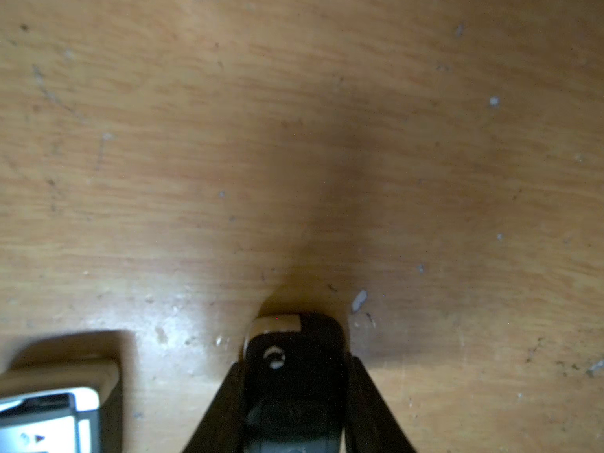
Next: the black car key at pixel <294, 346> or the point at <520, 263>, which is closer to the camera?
The black car key at pixel <294, 346>
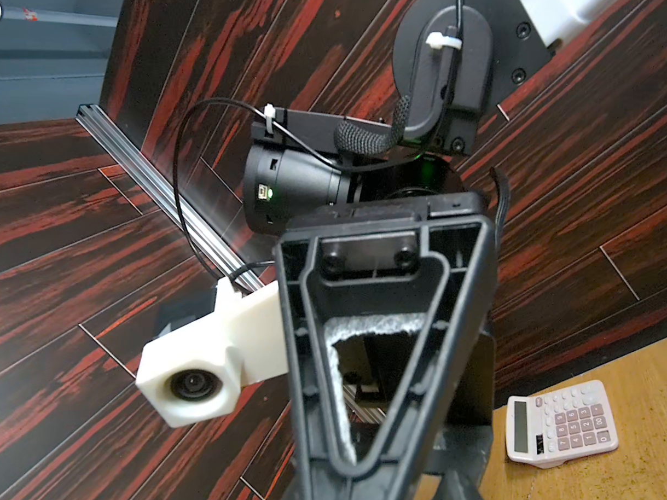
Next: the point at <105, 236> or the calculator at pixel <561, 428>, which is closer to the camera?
The calculator at pixel <561, 428>
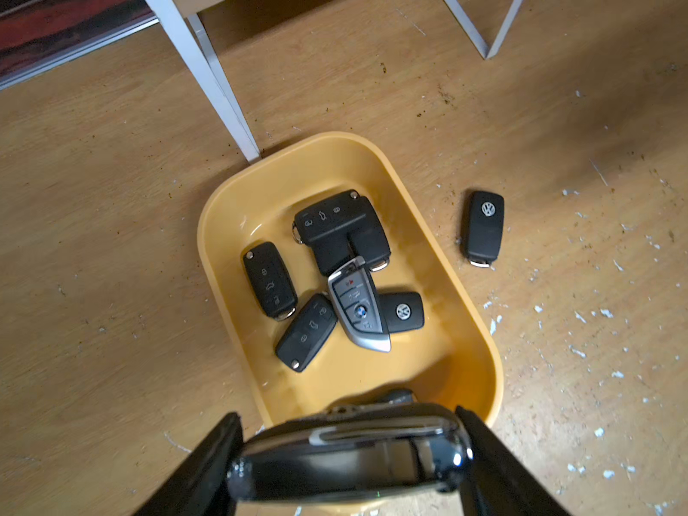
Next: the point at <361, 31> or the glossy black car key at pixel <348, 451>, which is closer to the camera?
The glossy black car key at pixel <348, 451>
